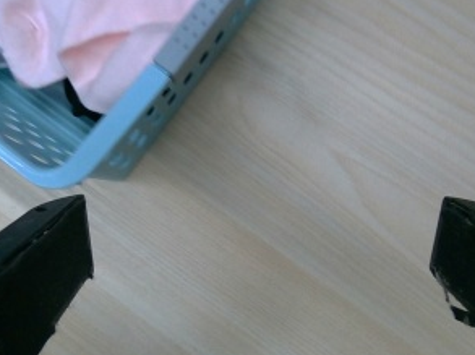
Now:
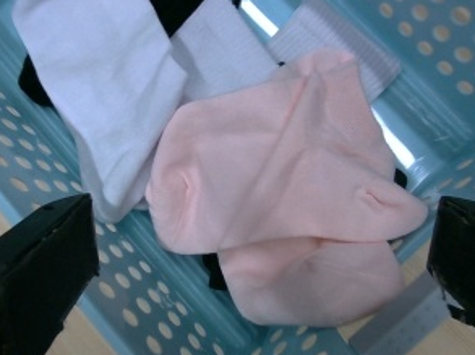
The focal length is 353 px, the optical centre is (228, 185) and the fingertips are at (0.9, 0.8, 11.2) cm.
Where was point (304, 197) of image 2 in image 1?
out of view
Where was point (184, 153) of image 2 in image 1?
out of view
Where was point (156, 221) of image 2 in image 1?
[10, 60]
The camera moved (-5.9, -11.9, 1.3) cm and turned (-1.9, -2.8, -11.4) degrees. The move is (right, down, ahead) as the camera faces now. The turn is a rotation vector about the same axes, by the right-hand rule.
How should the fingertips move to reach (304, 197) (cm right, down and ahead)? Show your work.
Match in image 1: out of view, so can't triangulate
Estimated depth ~ 17.6 cm
Right of the camera = (x - centre x) * depth / focal length = (304 - 228) * 17.6 / 353 = 3.8 cm
Down from the camera = (y - centre y) * depth / focal length = (197 - 185) * 17.6 / 353 = 0.6 cm
Offset = (right, down, depth) - fingertips = (3.8, 0.6, 17.6) - (0.9, 0.8, 11.2) = (2.9, -0.2, 6.4) cm
Between the fingers? no
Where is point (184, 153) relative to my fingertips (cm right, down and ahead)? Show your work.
Match in image 1: out of view, so can't triangulate
Estimated depth ~ 18.7 cm
Right of the camera = (x - centre x) * depth / focal length = (184 - 228) * 18.7 / 353 = -2.3 cm
Down from the camera = (y - centre y) * depth / focal length = (153 - 185) * 18.7 / 353 = -1.7 cm
Offset = (right, down, depth) - fingertips = (-2.3, -1.7, 18.7) - (0.9, 0.8, 11.2) = (-3.2, -2.5, 7.5) cm
Between the fingers? no
